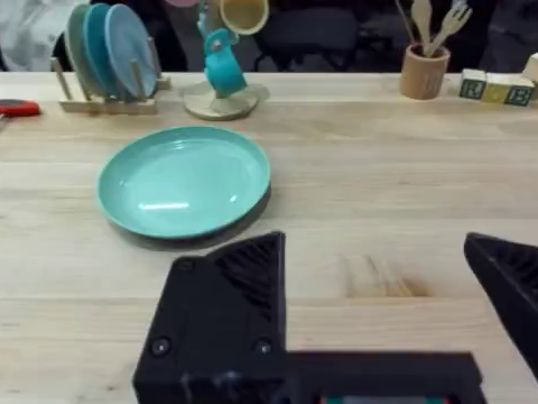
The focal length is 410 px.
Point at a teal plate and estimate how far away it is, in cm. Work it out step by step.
Pixel: (184, 181)
Edges: (96, 186), (270, 186)
Span in pixels = 270 − 96 = 174 px
Physical span ≈ 17.6 cm
Depth = focal length × physical span / span in pixels = 410 × 17.6 / 174 = 41.5 cm
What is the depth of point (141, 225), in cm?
40.1
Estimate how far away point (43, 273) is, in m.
0.365
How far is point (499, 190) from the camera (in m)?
0.447
